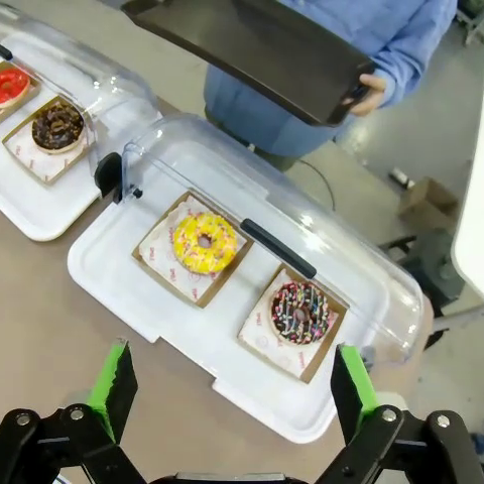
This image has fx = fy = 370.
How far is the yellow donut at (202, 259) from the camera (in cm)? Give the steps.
True span ≈ 9.1 cm
Edge pixels: (173, 243), (236, 243)
Apparent span = 236 - 173 = 63 px
Depth = focal length × true span / apparent span = 370 × 9.1 / 63 = 53.4 cm
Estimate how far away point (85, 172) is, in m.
0.558
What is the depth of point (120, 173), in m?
0.517
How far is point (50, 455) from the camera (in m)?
0.090
